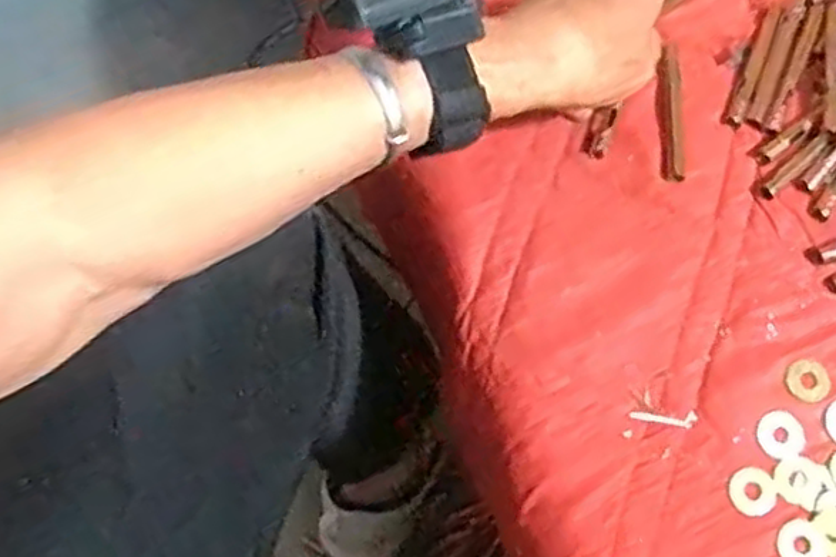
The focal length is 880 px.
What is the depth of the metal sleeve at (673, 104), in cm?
46.9
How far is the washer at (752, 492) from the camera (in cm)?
40.8
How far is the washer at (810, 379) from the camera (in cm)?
43.1
